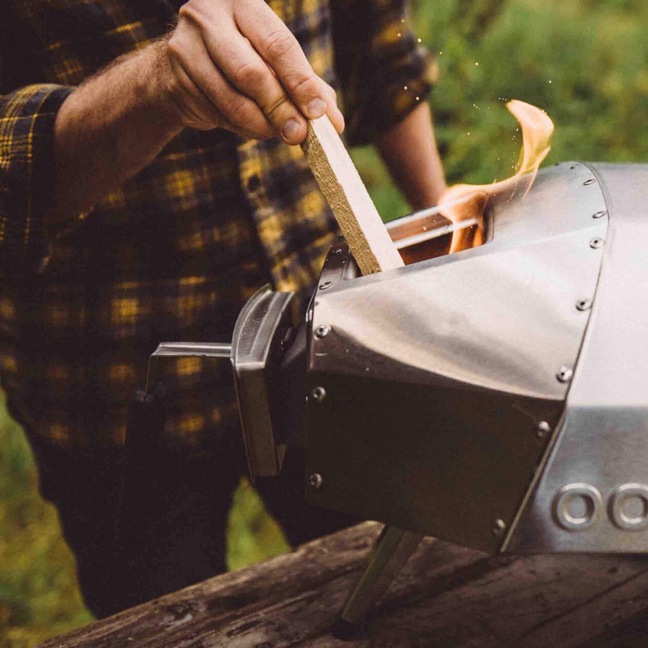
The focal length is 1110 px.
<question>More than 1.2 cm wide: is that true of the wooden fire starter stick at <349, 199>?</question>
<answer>yes</answer>
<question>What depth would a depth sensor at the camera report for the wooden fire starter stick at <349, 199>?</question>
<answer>Around 68.3 cm.</answer>
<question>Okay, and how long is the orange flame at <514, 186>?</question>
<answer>11.5 cm, roughly.</answer>
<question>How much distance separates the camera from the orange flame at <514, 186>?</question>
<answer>Maybe 74.2 cm.</answer>
